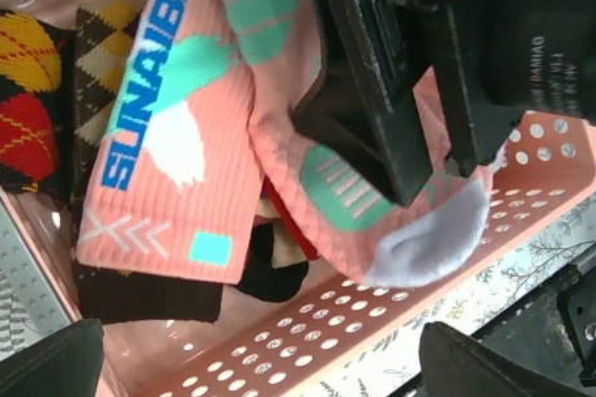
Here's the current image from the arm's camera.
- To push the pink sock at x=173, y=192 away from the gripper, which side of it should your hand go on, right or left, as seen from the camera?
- Right.
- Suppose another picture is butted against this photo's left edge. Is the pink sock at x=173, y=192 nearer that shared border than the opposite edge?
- Yes.
